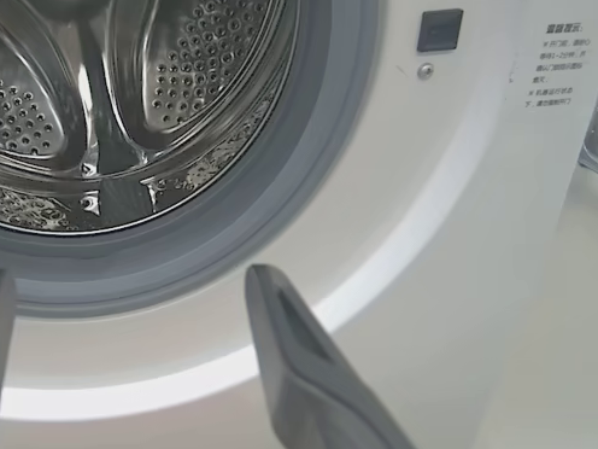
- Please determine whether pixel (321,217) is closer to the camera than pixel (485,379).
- Yes.
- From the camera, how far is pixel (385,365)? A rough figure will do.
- Close to 46cm.
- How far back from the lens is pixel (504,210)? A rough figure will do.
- 41cm or so.
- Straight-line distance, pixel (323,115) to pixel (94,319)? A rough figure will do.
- Straight line: 19cm.
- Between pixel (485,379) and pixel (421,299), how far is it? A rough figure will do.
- approx 11cm
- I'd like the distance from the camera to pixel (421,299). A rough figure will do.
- Pixel (421,299) sits about 43cm away.
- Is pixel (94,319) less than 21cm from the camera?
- No.
